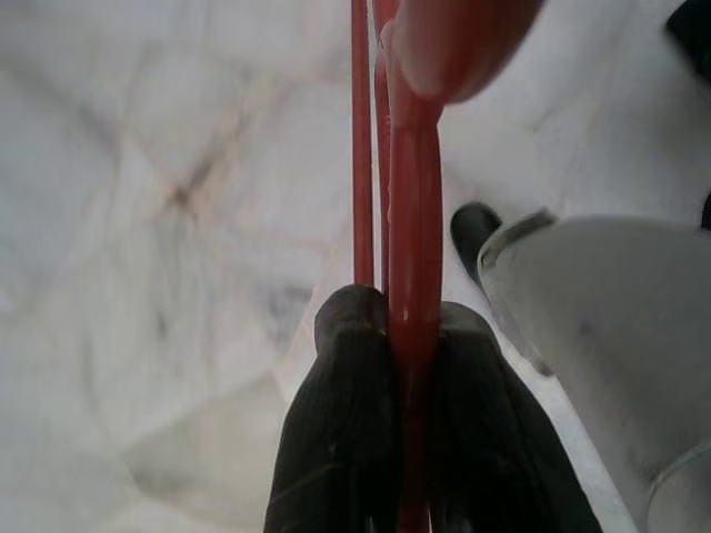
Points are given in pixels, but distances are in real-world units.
The vector from the point at (408, 323) to the point at (64, 82) has a length of 97.8 cm.
The camera sees the point at (52, 91) at a depth of 82.5 cm.
Looking through the camera, the point at (54, 503) is about 86.3 cm away.
Along the camera's viewing axis, the point at (170, 174) is 73.9 cm out.
The point at (48, 171) sits 82.8 cm from the camera.
The z-distance from the camera to the point at (408, 323) is 7.2 cm.
